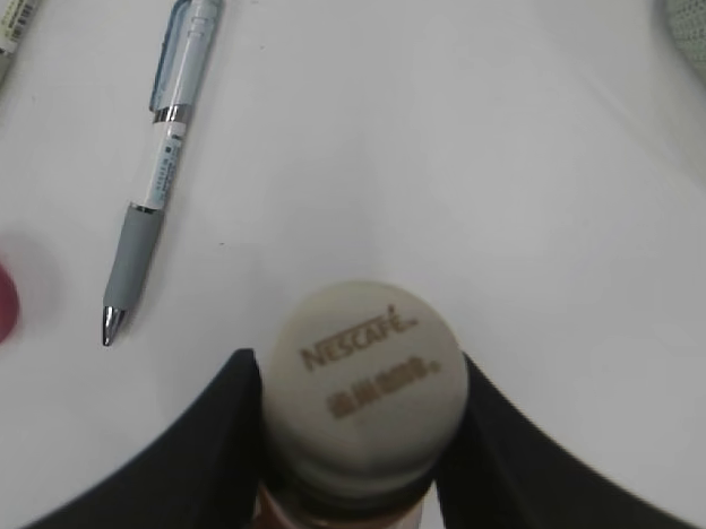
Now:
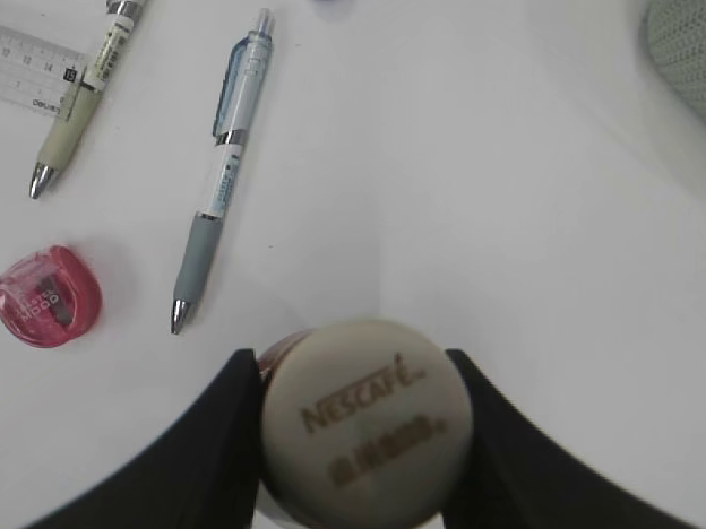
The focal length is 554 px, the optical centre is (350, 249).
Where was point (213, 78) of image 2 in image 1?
[150, 40]
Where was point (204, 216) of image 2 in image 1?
[139, 208]
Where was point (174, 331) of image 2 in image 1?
[106, 342]
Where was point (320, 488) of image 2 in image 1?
moved
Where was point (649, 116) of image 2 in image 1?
[660, 100]
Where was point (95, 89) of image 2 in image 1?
[4, 52]
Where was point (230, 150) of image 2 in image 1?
[171, 130]
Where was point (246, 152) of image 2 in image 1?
[190, 131]
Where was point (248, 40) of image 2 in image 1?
out of view
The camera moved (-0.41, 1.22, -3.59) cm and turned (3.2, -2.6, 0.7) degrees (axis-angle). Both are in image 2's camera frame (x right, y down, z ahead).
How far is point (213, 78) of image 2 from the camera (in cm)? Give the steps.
In image 1: (150, 40)
Lens distortion: small
Corrected for the turn = (150, 40) rotated by (-3.2, 2.6, -0.7) degrees = (179, 80)
Shift in x = 179 - 213 = -34 px
Pixels from centre = 179 - 350 = -171 px
Depth = (focal length * move right - pixels from centre * move ahead) / shift = (554 * (-0.41) - (-171) * (-3.59)) / (-34) = (-227.14 - 613.89) / (-34) = -841.03 / (-34) = 24.7 cm
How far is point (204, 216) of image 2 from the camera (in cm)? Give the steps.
In image 1: (139, 208)
Lens distortion: small
Corrected for the turn = (139, 208) rotated by (-3.2, 2.6, -0.7) degrees = (168, 242)
Shift in x = 168 - 204 = -36 px
Pixels from centre = 168 - 350 = -182 px
Depth = (focal length * move right - pixels from centre * move ahead) / shift = (554 * (-0.41) - (-182) * (-3.59)) / (-36) = (-227.14 - 653.38) / (-36) = -880.52 / (-36) = 24.5 cm
